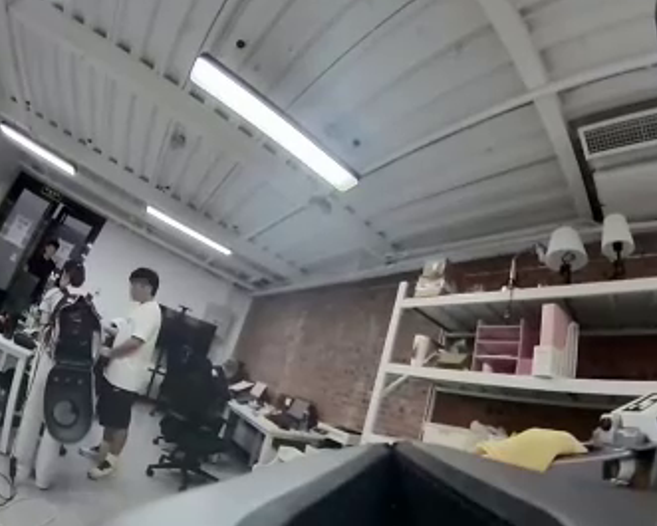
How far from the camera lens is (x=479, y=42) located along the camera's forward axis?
1.210 metres

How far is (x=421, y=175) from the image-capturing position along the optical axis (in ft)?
7.230

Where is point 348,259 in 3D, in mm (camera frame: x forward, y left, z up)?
(3986, -259, 56)

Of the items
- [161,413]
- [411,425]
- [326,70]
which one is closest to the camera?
[326,70]

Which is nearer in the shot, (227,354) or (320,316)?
(320,316)

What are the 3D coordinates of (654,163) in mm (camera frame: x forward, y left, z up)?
(974, -1616, 584)

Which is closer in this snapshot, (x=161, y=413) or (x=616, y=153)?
(x=616, y=153)

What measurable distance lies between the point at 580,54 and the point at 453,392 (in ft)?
7.033

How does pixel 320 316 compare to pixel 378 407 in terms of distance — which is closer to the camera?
pixel 378 407

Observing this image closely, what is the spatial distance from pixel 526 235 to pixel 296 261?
3.326m

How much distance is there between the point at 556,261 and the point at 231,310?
5.377 metres

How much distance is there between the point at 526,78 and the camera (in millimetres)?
1106

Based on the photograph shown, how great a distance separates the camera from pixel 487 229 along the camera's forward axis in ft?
8.075

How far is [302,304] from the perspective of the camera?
4255 mm

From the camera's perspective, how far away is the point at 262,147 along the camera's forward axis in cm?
251.4

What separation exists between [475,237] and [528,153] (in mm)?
1092

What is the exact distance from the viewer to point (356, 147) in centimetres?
219.4

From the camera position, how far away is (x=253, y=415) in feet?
8.961

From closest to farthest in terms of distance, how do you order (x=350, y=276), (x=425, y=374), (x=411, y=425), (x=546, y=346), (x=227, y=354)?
(x=546, y=346) → (x=425, y=374) → (x=411, y=425) → (x=350, y=276) → (x=227, y=354)

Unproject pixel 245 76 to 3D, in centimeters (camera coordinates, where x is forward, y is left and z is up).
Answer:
(191.8, 59.3, 125.9)

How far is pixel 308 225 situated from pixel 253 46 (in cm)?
204.2

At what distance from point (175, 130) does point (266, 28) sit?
59.08 inches

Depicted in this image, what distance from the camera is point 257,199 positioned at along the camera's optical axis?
3.336m
